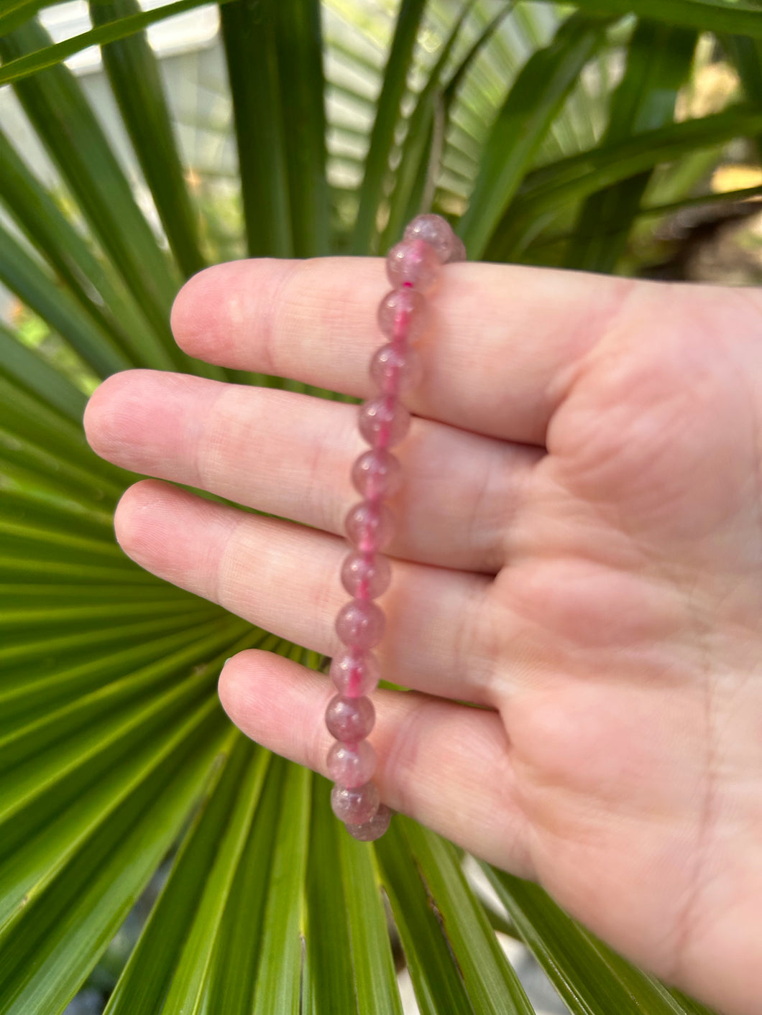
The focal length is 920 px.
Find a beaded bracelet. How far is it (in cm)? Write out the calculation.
Location: (376, 520)
Opposite edges: (351, 835), (422, 215)
Apparent size = √((422 − 351)² + (835 − 215)²) = 624 px
True size ≈ 9.3 cm
Depth = focal length × true size / apparent size = 920 × 9.3 / 624 = 13.7 cm
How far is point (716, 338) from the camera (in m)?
0.126
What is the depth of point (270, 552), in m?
0.145
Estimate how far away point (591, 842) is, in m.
0.129
